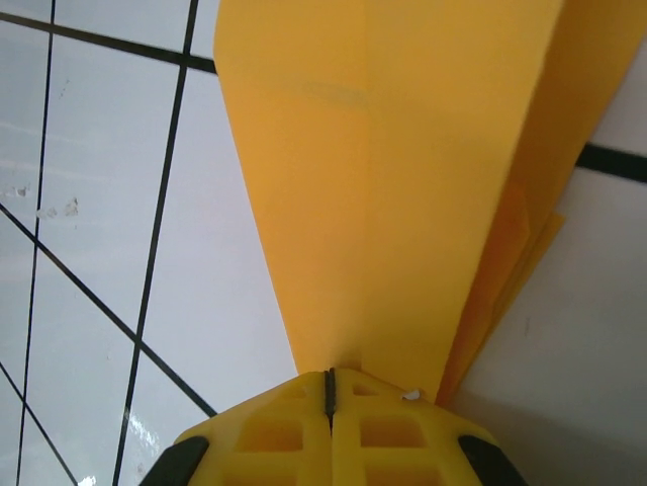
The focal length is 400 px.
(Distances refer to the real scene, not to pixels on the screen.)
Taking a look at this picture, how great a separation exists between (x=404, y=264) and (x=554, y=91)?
38 mm

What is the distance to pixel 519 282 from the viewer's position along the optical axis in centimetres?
7.0

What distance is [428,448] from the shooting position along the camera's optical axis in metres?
0.061

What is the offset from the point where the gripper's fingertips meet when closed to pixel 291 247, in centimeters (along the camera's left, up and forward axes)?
(1.0, 3.4, 0.5)

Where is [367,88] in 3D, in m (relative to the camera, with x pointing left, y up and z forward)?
(-0.009, 0.032, 0.080)

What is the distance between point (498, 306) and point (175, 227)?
0.100m

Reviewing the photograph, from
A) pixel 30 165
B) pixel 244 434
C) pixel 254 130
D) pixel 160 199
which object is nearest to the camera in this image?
pixel 244 434

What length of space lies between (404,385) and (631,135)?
0.191 feet

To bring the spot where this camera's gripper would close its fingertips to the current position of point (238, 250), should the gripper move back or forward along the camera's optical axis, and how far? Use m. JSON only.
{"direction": "forward", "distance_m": 0.020}

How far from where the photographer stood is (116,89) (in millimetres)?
145

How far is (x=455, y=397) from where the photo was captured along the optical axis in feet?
0.259

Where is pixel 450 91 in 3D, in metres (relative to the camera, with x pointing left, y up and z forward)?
(-0.022, 0.027, 0.068)

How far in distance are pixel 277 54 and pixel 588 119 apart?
0.224 feet

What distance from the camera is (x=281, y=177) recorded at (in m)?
0.098

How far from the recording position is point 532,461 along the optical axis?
0.072 metres

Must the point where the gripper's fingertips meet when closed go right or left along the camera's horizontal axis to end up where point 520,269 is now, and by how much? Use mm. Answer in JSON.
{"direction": "right", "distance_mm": 32}

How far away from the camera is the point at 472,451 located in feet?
0.189

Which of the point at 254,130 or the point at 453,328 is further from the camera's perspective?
the point at 254,130

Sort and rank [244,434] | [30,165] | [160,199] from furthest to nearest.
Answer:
1. [30,165]
2. [160,199]
3. [244,434]

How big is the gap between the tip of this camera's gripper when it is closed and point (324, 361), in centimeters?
0.8

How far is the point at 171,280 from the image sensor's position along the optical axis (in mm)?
133

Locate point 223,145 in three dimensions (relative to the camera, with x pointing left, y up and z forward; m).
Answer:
(0.028, 0.029, 0.113)

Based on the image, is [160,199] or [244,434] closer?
[244,434]

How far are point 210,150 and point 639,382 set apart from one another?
111 millimetres

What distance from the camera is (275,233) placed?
0.331ft

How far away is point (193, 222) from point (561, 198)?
9.9 cm

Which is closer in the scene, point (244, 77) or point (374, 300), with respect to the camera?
point (374, 300)
